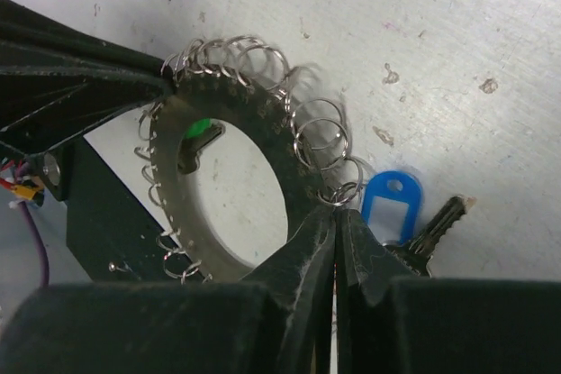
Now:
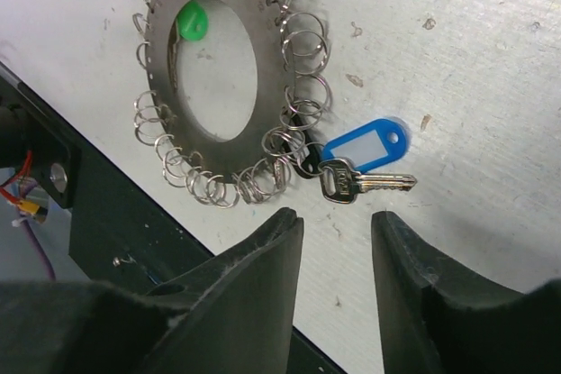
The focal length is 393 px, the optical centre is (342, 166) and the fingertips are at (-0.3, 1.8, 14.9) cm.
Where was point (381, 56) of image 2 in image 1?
[419, 114]
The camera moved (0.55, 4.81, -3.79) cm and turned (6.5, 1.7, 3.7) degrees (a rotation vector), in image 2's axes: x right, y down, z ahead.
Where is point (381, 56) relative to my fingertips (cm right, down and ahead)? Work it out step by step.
Same point in image 1: (419, 114)
Lens distortion: small
With the camera's turn undone = (419, 114) rotated by (-6.5, -1.7, -3.7) degrees = (404, 155)
Parallax in y = 155 - 56 = 99 px
Pixels from centre = 155 - 166 = -11 px
Depth = (focal length × move down - pixels from centre × move ahead) / parallax = (393 × 4.81 - (-11) × (-3.79)) / 99 = (1890.33 - 41.69) / 99 = 1848.64 / 99 = 18.7 cm
Right of the camera = (x - centre x) × depth / focal length = (381 - 342) × 18.7 / 393 = 1.9 cm
Down from the camera = (y - centre y) × depth / focal length = (56 - 166) × 18.7 / 393 = -5.2 cm
From the fingertips = (right, down, depth) - fingertips = (1.9, -5.2, 18.7) - (-0.3, 1.8, 14.9) = (2.2, -7.0, 3.8) cm
Between the fingers? no
